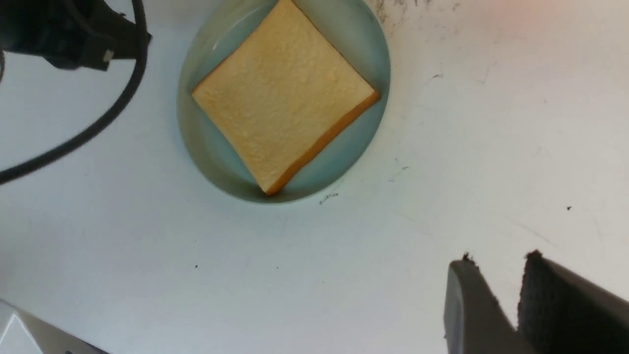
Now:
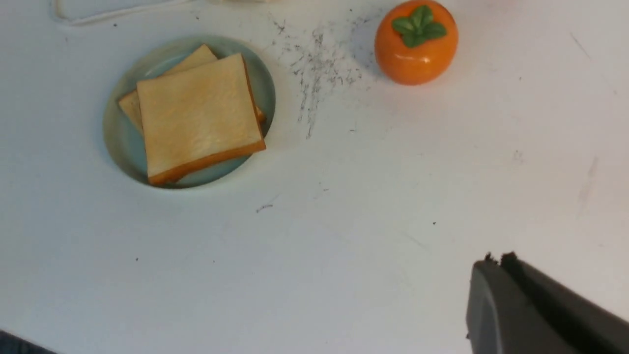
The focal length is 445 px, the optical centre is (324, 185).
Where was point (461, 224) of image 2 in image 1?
[615, 207]
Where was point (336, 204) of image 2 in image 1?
[422, 187]
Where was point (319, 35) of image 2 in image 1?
out of view
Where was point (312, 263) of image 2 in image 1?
[396, 270]
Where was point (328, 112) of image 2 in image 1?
[401, 52]
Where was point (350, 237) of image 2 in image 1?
[444, 233]
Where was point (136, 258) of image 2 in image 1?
[194, 267]
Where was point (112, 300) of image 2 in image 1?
[177, 315]
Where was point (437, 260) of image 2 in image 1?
[577, 262]
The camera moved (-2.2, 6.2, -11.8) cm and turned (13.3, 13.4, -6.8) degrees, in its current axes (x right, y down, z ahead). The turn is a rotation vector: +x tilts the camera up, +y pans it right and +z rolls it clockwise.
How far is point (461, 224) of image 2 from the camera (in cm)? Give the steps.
Match in image 1: (615, 207)
Lens distortion: small
Corrected for the turn = (615, 207) rotated by (-13.3, -13.4, 6.8) degrees = (483, 332)
Parallax in y = 332 - 224 = 108 px
Pixels from centre = 332 - 185 = 147 px
Depth = (focal length · move down - pixels from centre · move ahead) / parallax = (445 · 6.2 - 147 · (-11.8)) / 108 = (2759 - (-1734.6)) / 108 = 4493.6 / 108 = 41.6 cm
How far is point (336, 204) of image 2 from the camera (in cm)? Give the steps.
Match in image 1: (422, 187)
Lens distortion: small
Corrected for the turn = (422, 187) rotated by (-13.3, -13.4, 6.8) degrees = (310, 297)
Parallax in y = 297 - 204 = 93 px
Pixels from centre = 297 - 185 = 112 px
Depth = (focal length · move down - pixels from centre · move ahead) / parallax = (445 · 6.2 - 112 · (-11.8)) / 93 = (2759 - (-1321.6)) / 93 = 4080.6 / 93 = 43.9 cm
